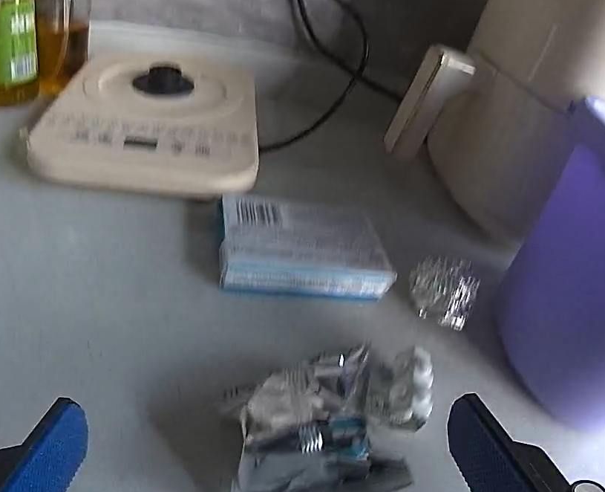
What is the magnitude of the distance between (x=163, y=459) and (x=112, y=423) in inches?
1.13

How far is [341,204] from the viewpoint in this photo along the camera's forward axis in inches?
14.13

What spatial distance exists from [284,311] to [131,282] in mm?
90

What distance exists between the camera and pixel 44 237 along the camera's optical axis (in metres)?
0.249

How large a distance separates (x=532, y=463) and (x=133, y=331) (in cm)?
19.8

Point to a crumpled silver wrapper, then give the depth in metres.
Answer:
(311, 437), 0.160 metres

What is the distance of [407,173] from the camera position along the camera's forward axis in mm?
430

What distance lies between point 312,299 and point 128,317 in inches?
4.29

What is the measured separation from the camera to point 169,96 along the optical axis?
0.367 metres

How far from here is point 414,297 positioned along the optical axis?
11.38 inches

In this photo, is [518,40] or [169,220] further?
[518,40]

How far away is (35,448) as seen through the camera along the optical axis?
7.4 cm

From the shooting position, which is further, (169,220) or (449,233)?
(449,233)

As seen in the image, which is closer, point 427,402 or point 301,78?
point 427,402

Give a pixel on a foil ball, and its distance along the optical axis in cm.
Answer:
(445, 288), 27.2 cm

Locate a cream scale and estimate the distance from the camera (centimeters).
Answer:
[148, 132], 31.6 centimeters

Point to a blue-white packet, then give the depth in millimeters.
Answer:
(303, 251), 271 millimeters

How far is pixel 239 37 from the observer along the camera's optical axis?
0.452 m

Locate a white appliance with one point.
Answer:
(563, 95)

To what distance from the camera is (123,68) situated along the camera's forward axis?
1.283 ft

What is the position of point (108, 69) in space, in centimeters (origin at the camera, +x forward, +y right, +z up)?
(38.1, -18.0, 17.0)

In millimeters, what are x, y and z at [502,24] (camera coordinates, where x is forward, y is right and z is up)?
(342, 178, 195)
